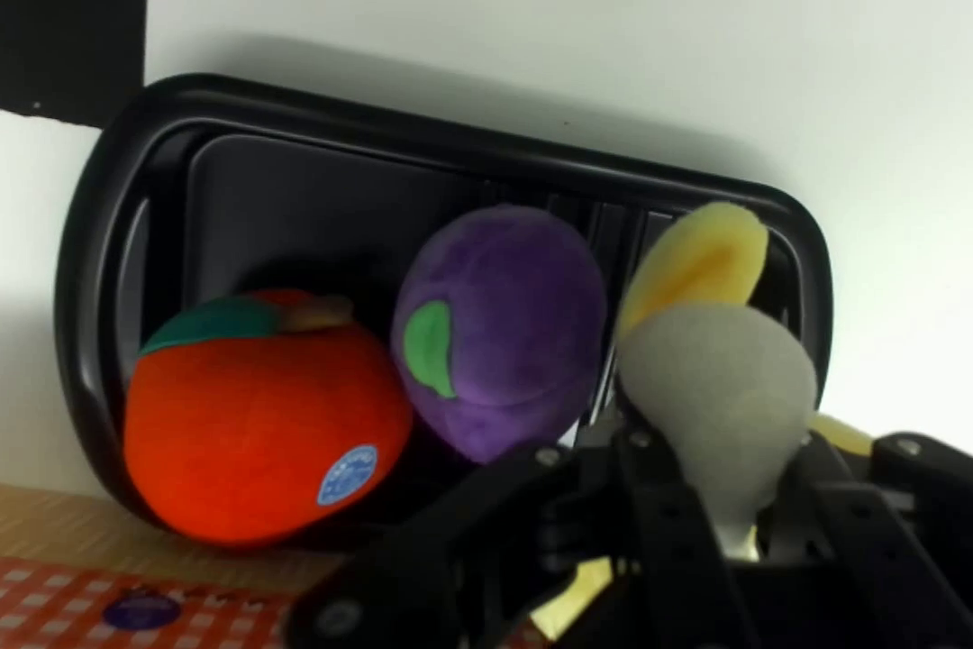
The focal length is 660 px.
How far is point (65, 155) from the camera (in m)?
0.225
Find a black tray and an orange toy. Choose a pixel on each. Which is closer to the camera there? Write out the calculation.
Black tray: at (259, 186), depth ≈ 22.9 cm
Orange toy: at (268, 406), depth ≈ 17.9 cm
Compare the depths: 17.9 < 22.9
Closer: orange toy
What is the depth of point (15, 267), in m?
0.233
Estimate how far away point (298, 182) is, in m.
0.230
